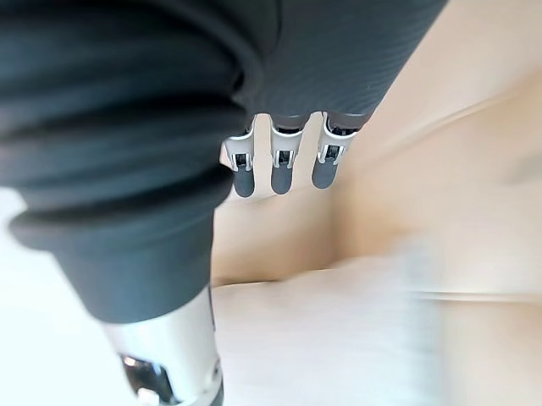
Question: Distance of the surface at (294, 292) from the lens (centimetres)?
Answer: approximately 36.1 centimetres

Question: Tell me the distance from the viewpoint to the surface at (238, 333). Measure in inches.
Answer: approximately 14.2 inches

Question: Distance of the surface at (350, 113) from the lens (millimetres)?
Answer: approximately 89 millimetres

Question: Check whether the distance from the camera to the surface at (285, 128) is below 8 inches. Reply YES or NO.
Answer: YES

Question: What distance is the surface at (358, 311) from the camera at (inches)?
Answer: approximately 11.9 inches

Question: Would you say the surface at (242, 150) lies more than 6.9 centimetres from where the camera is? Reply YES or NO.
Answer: YES

